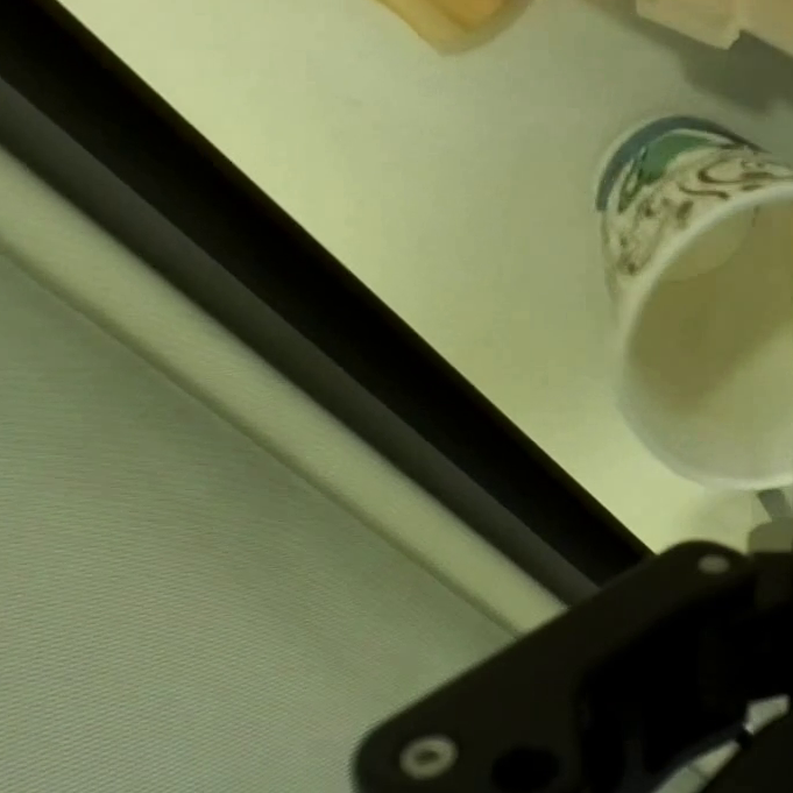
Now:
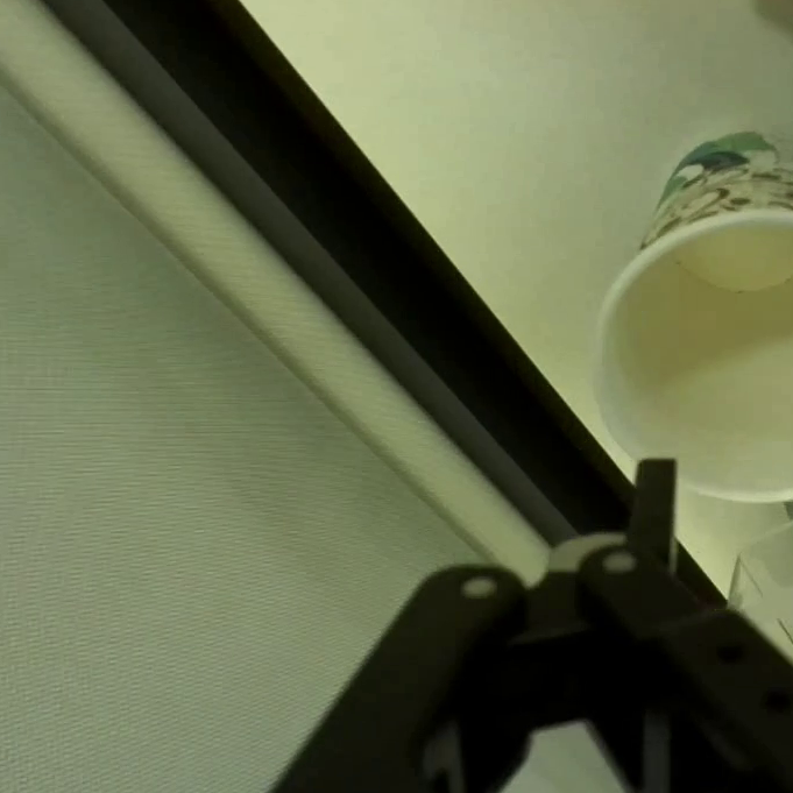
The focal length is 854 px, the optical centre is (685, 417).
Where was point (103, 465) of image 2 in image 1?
[115, 583]
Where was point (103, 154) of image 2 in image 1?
[82, 283]
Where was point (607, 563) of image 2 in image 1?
on the gripper
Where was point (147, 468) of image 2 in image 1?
[158, 580]
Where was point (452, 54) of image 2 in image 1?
[404, 150]
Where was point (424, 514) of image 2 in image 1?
[430, 585]
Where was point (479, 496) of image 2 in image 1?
[481, 560]
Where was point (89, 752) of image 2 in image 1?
out of view
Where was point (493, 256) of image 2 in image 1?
[466, 332]
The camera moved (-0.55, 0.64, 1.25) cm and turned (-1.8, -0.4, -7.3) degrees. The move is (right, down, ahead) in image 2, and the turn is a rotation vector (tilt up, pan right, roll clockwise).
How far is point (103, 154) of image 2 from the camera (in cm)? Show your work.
Same point in image 1: (82, 283)
Lens distortion: small
Without the rotation = (82, 283) rotated by (1.8, 0.4, 7.3) degrees = (110, 181)
Parallax in y = 181 - 154 = 27 px
Pixels from centre = 181 - 417 = -236 px
Depth = (focal length * move down - pixels from centre * move ahead) / parallax = (854 * 0.64 - (-236) * 1.25) / 27 = (546.56 - (-295)) / 27 = 841.56 / 27 = 31.2 cm
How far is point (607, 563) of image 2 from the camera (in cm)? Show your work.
Same point in image 1: it moves with the camera, so can't triangulate
Depth by eye ≈ 12.0 cm
